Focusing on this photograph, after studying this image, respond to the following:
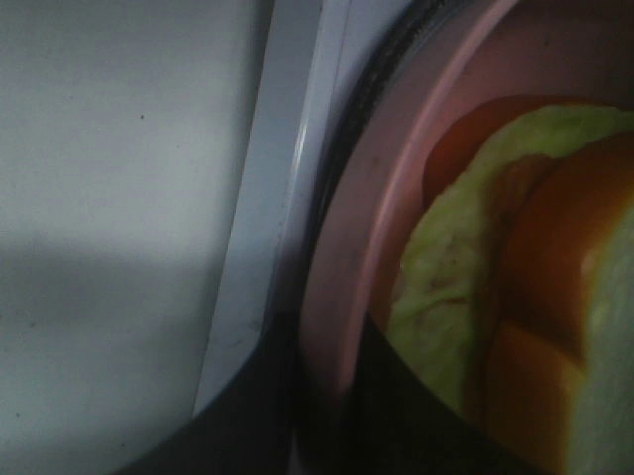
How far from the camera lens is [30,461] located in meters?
0.140

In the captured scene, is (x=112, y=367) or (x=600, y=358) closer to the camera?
(x=600, y=358)

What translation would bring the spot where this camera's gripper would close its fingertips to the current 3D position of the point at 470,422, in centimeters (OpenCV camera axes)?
(3.7, 1.8, 0.1)

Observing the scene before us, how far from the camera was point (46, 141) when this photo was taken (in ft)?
0.445

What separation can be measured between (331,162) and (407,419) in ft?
0.223

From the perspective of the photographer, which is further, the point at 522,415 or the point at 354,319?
the point at 522,415

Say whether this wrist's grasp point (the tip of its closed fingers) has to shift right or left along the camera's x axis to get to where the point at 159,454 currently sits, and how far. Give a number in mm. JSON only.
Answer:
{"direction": "left", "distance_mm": 20}

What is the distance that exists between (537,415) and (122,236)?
0.120m

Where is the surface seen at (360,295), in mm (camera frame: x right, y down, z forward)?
(8, 14, 87)

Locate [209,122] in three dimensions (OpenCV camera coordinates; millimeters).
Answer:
(-35, -31, 162)

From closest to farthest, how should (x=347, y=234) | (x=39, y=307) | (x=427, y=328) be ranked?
(x=347, y=234)
(x=427, y=328)
(x=39, y=307)

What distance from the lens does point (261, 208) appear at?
0.125 meters

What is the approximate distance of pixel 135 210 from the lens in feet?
0.494

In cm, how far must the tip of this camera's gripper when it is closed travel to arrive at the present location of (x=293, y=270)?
1.9

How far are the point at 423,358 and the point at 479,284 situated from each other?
22 millimetres

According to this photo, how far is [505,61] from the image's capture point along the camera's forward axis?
0.130 m

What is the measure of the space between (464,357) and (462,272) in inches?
0.81

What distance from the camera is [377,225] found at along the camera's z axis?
8.8cm

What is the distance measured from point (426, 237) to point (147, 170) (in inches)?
3.44

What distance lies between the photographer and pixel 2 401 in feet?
0.444

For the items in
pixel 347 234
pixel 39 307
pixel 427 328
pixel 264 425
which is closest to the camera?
pixel 264 425

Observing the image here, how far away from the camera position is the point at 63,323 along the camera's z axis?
0.142 m

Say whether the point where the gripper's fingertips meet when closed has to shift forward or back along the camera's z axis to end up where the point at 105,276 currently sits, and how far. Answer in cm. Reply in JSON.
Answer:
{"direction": "forward", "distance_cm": 2.7}

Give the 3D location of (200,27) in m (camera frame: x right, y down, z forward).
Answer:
(-0.037, -0.060, 0.157)

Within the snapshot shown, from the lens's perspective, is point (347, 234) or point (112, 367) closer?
point (347, 234)

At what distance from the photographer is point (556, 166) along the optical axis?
0.397 feet

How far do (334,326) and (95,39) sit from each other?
0.356ft
